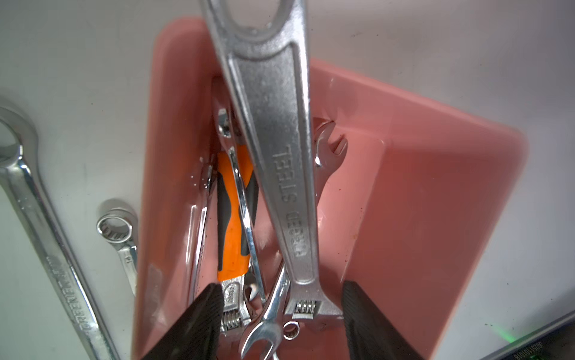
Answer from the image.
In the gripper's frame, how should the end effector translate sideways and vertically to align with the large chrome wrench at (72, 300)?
Left 6.4 in, down 2.4 in.
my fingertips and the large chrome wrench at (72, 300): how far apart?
7.0 in.
